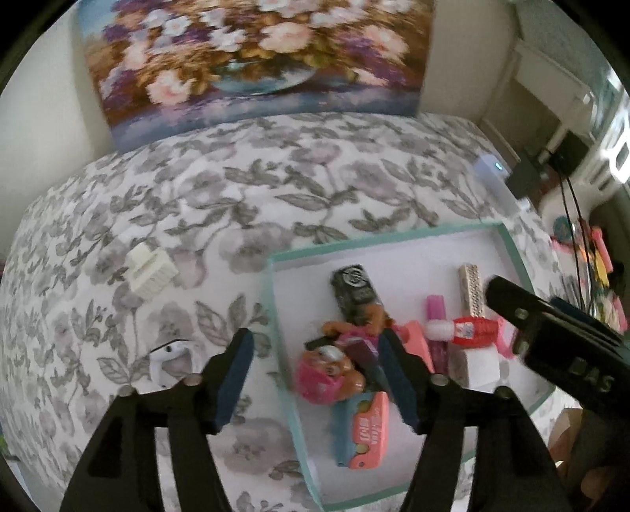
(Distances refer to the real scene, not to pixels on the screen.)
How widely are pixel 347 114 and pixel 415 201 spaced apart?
0.214 m

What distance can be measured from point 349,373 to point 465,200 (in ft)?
0.960

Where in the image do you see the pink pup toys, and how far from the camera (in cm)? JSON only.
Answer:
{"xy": [330, 364], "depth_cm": 14.3}

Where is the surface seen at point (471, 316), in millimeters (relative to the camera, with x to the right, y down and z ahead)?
(157, 45, 201)

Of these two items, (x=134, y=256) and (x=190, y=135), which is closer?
(x=134, y=256)

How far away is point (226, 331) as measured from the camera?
0.209 meters

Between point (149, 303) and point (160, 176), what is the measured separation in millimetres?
200

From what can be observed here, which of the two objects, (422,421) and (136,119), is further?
(136,119)

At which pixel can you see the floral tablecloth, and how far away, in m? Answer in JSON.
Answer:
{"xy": [275, 188], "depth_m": 0.277}

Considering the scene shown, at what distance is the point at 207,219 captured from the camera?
0.257 metres

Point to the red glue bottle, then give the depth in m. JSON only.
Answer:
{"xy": [470, 328], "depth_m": 0.177}

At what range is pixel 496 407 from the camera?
0.057 meters

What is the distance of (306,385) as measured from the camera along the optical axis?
0.459 feet

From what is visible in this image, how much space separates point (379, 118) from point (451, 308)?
33.9cm

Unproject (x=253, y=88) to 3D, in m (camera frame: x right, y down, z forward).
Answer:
(-0.097, -0.294, 0.301)

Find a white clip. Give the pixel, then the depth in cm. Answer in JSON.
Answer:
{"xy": [151, 269], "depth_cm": 20.1}

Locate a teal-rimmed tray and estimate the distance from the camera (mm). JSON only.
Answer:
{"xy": [387, 238], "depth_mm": 226}

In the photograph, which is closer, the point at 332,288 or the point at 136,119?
the point at 332,288

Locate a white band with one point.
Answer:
[169, 360]

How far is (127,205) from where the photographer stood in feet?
0.885

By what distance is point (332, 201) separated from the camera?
0.884 feet

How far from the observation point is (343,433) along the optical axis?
162mm

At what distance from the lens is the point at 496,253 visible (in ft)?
0.818
